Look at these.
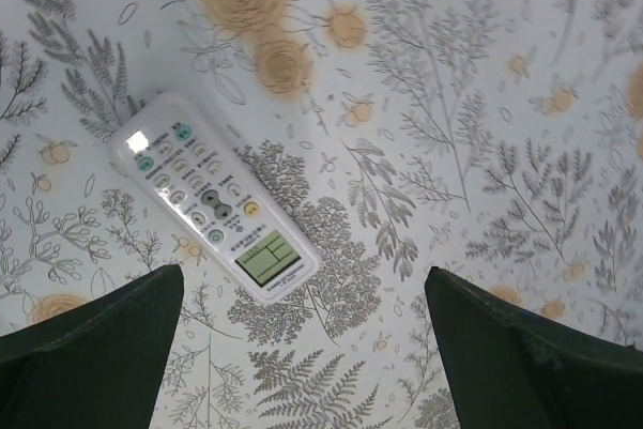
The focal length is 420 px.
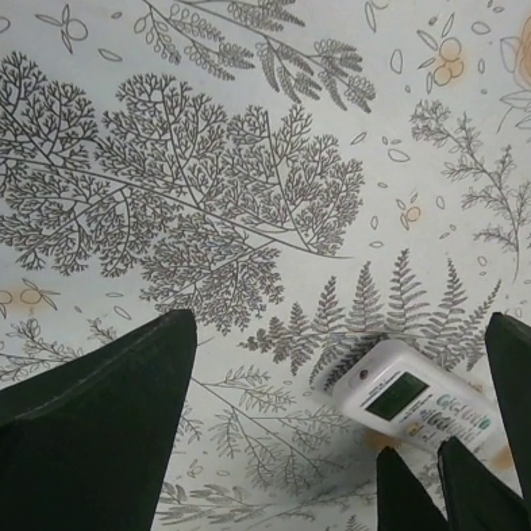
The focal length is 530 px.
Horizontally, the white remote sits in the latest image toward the right.
